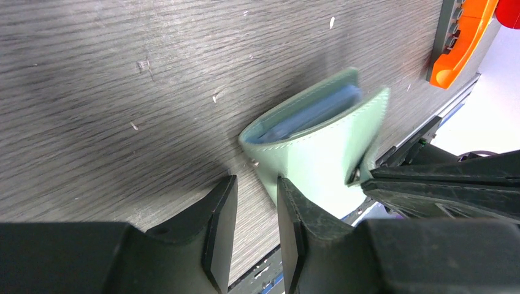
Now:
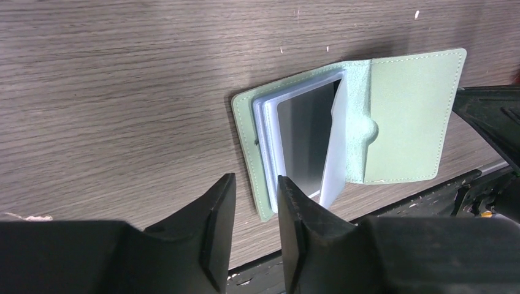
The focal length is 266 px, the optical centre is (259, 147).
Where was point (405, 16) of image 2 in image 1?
[317, 28]
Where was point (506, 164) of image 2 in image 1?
[414, 133]
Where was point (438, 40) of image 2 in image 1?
[357, 46]
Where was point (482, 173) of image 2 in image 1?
[397, 147]
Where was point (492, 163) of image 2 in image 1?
[404, 137]
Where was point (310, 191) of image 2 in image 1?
hidden
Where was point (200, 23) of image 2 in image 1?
out of view
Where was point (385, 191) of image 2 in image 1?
hidden
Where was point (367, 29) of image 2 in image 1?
[268, 57]
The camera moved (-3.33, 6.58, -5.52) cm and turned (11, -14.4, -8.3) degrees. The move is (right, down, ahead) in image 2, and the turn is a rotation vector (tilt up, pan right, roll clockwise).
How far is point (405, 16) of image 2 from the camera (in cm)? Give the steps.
Same point in image 1: (317, 28)
Lens distortion: small
Corrected for the turn = (317, 28) rotated by (-11, 14.4, 8.3) degrees = (400, 91)
Disparity in y = 91 - 16 = 75 px
Pixels from centre = 91 - 147 = -56 px
Depth = (focal length * move down - pixels from centre * move ahead) / disparity = (266 * 6.58 - (-56) * (-5.52)) / 75 = (1750.28 - 309.12) / 75 = 1441.16 / 75 = 19.2 cm
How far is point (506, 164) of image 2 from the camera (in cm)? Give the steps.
Same point in image 1: (414, 133)
Lens distortion: small
Corrected for the turn = (414, 133) rotated by (-11, 14.4, 8.3) degrees = (522, 221)
Disparity in y = 221 - 164 = 57 px
Pixels from centre = 221 - 147 = 74 px
Depth = (focal length * move down - pixels from centre * move ahead) / disparity = (266 * 6.58 - 74 * (-5.52)) / 57 = (1750.28 - (-408.48)) / 57 = 2158.76 / 57 = 37.9 cm
